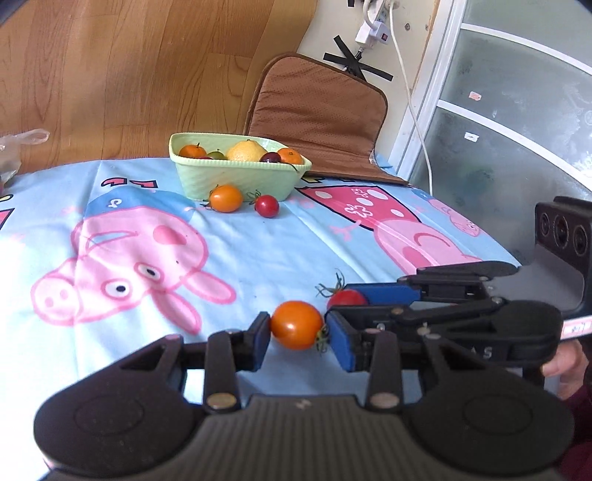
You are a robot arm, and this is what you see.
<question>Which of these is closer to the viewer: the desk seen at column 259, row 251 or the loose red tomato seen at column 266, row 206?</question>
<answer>The desk</answer>
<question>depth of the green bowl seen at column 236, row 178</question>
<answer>0.284m</answer>
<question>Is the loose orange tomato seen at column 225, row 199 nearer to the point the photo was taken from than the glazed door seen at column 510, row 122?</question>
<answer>Yep</answer>
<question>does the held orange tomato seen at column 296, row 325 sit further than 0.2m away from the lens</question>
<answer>Nope</answer>
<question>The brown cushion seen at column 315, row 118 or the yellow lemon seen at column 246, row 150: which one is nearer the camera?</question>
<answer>The yellow lemon</answer>
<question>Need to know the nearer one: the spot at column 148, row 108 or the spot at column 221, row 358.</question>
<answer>The spot at column 221, row 358</answer>
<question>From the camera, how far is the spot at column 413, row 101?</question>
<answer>0.670m</answer>
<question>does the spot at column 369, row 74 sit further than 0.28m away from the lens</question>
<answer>Yep</answer>
